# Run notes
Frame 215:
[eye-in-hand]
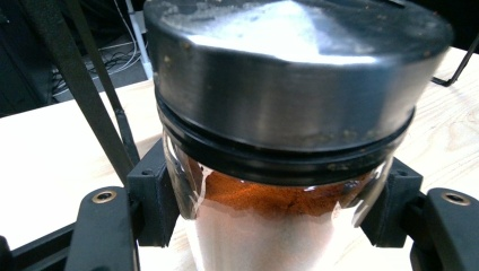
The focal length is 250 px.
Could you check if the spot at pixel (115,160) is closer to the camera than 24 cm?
yes
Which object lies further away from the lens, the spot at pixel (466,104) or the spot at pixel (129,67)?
Looks like the spot at pixel (129,67).
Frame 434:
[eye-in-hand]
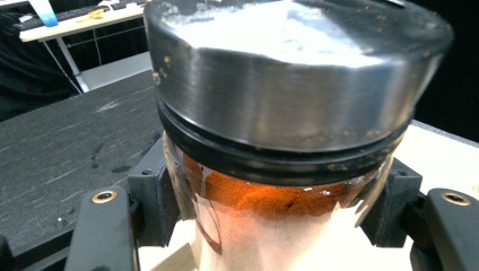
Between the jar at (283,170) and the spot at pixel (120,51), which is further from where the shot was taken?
Probably the spot at pixel (120,51).
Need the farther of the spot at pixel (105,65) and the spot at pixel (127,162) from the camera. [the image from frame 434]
The spot at pixel (105,65), by depth.
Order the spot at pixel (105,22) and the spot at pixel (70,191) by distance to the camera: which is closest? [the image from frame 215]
The spot at pixel (70,191) is the nearer one.
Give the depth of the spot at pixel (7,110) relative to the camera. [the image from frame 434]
I'd estimate 155.1 cm.
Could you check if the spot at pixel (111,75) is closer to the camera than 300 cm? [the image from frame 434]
yes
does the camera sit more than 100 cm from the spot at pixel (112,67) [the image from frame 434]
yes
